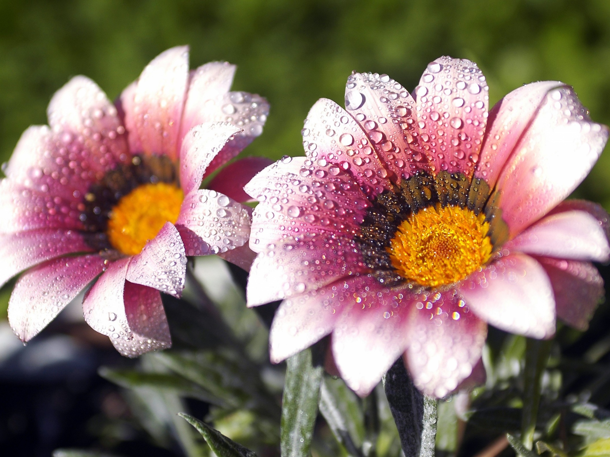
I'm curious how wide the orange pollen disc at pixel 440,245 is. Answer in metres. 0.020 metres
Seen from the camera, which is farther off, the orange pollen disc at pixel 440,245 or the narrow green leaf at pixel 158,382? the narrow green leaf
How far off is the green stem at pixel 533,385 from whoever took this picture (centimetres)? 20.0 centimetres
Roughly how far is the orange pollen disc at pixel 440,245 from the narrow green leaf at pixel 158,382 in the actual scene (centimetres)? 8.4 centimetres
